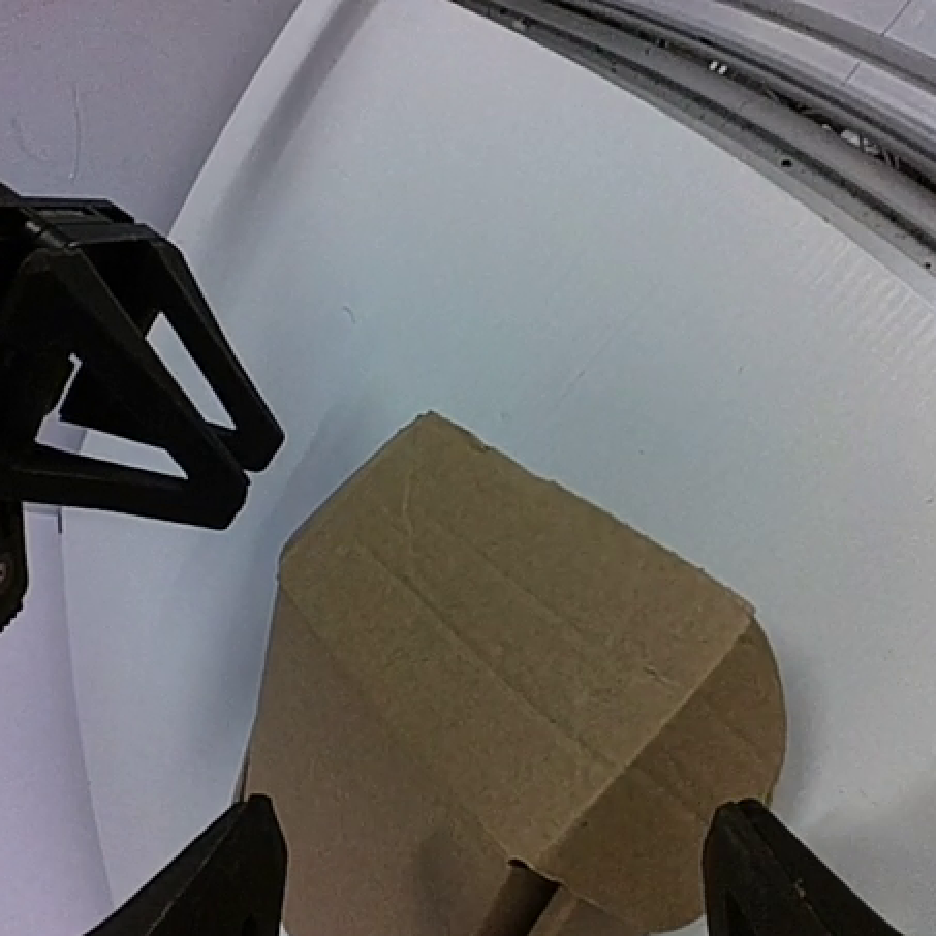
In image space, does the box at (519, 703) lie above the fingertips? yes
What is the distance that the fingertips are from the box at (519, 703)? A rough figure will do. 3cm
